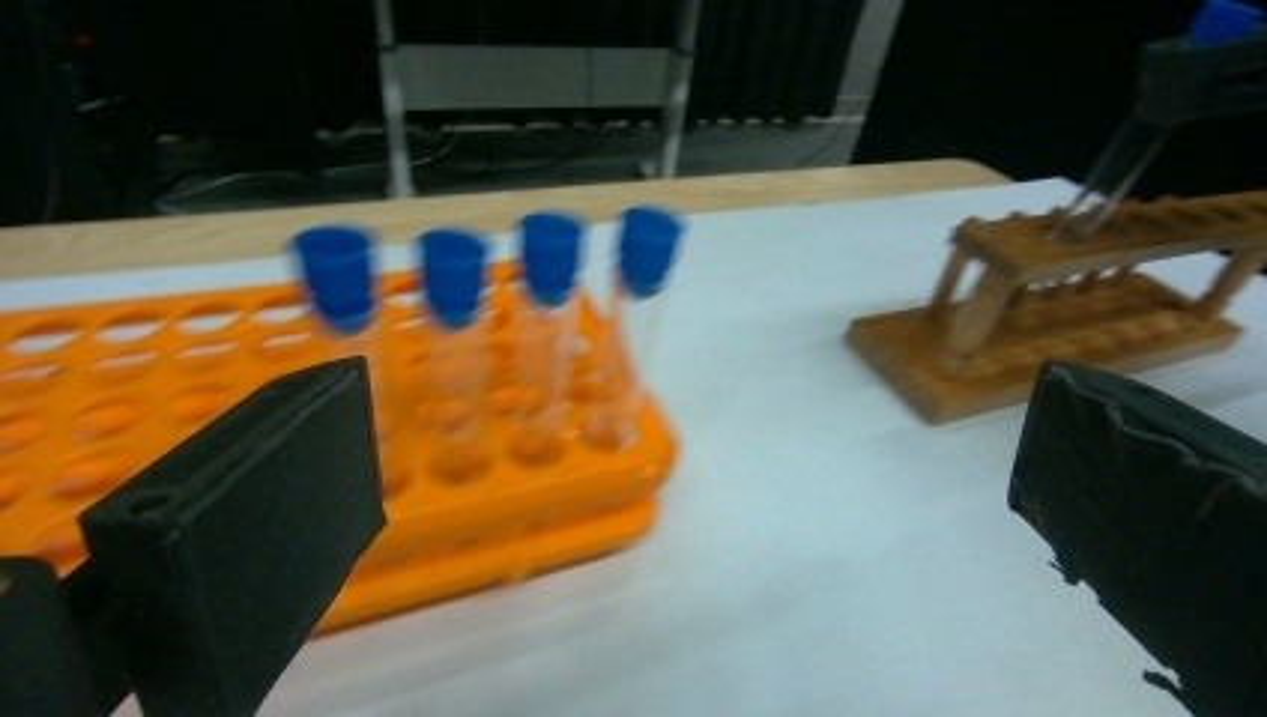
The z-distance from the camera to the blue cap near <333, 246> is 13.1 centimetres.
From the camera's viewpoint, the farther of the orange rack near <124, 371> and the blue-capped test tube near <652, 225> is the orange rack.
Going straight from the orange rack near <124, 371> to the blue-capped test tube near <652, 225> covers 17.2 centimetres.
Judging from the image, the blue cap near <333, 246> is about 2.1 centimetres long.
